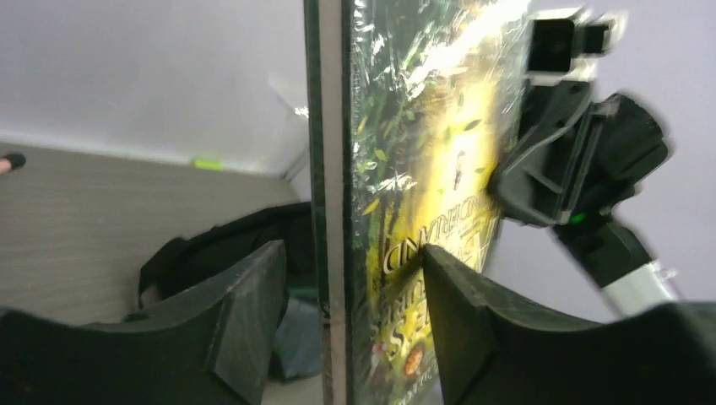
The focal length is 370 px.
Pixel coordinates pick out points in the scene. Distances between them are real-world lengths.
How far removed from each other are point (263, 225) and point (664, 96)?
29.61 inches

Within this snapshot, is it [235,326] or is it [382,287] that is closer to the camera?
[235,326]

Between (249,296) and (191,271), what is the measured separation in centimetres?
43.1

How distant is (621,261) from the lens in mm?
329

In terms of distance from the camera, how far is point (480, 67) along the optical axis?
0.150 metres

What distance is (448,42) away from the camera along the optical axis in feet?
0.407

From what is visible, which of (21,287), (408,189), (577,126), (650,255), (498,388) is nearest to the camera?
(498,388)

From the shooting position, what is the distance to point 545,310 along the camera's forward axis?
0.245 ft

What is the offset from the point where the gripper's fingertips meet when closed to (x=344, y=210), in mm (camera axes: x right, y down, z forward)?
(0, -16, -47)

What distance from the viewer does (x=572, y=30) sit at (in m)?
0.257

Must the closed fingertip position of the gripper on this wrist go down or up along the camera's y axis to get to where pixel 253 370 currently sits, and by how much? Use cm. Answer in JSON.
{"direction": "down", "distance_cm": 2.9}

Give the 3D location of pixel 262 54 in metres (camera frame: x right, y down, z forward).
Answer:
(-0.183, -0.285, 0.693)

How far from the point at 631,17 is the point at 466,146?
31.32 inches

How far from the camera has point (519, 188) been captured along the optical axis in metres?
0.216

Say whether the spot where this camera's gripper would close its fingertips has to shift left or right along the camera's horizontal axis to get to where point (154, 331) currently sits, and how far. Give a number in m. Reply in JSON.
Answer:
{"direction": "left", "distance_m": 0.027}

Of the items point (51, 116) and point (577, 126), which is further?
point (51, 116)

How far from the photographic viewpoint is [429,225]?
14.4 cm

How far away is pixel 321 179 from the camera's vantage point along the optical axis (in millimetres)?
98

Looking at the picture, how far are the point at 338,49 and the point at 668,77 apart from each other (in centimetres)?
84.6

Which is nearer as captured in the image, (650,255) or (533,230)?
(650,255)

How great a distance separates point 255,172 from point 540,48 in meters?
0.838

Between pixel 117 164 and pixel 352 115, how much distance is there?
2.216 ft

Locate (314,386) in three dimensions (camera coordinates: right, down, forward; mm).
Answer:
(-71, 300, 592)

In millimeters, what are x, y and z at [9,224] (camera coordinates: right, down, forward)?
(-419, 26, 434)

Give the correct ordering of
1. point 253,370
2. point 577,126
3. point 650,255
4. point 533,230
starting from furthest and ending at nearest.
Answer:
point 533,230, point 650,255, point 577,126, point 253,370

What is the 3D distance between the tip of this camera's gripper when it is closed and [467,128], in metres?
0.070

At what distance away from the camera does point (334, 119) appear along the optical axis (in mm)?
91
